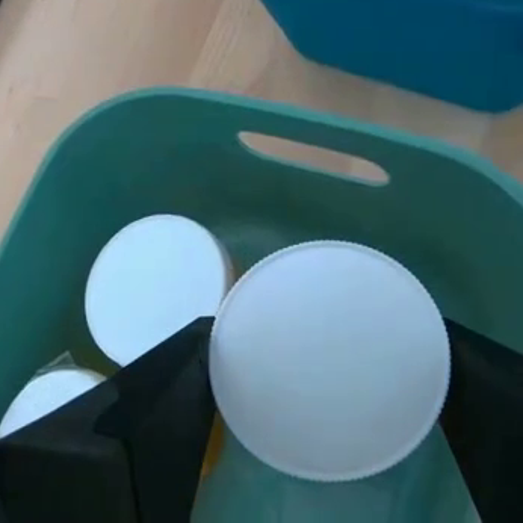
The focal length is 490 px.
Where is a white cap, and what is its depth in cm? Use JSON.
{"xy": [330, 354], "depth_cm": 9.0}
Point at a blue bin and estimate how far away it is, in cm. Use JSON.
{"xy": [454, 38], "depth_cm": 15.0}
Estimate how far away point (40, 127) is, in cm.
26.3
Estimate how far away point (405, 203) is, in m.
0.131
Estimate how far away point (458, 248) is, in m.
0.133
